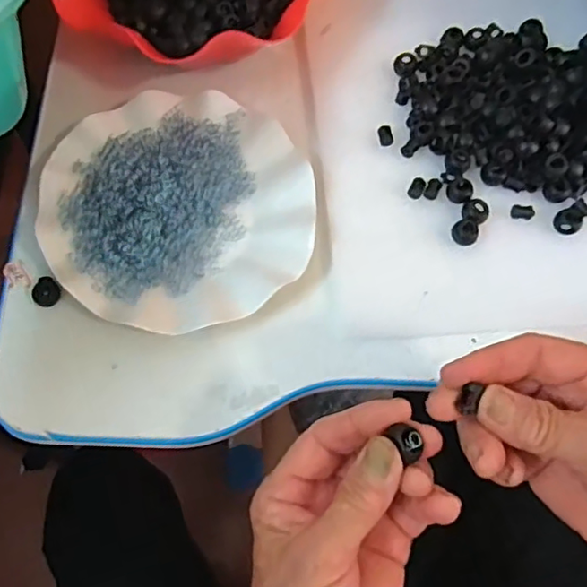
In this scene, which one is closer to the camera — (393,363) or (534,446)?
(534,446)

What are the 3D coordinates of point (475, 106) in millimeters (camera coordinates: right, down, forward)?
(132, -138, 451)

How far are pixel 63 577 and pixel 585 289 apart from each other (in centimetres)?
48.5

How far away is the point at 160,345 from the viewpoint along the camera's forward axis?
1.223 ft

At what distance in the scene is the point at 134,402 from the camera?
0.359 m

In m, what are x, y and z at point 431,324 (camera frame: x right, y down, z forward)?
(0.090, 0.021, 0.398)

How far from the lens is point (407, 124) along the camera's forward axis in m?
0.446

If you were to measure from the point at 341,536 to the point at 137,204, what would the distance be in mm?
249

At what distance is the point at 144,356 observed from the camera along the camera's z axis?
37.0 cm

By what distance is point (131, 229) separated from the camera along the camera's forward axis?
1.267 feet

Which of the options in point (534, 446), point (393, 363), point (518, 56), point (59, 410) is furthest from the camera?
point (518, 56)

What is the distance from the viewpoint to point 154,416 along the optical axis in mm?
359

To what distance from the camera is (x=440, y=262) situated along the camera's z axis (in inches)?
16.07

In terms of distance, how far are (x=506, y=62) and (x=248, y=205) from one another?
22.7 cm

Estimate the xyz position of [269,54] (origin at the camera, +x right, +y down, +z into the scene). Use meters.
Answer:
(-0.021, -0.193, 0.482)

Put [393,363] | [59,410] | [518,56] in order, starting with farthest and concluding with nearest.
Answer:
[518,56]
[393,363]
[59,410]

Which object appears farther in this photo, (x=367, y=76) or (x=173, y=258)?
(x=367, y=76)

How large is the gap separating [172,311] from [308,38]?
258mm

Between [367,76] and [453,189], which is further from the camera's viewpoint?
[367,76]

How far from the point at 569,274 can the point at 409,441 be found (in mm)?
223

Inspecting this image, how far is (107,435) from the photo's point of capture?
1.151 feet

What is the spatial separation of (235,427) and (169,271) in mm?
111

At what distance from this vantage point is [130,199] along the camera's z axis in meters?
0.390
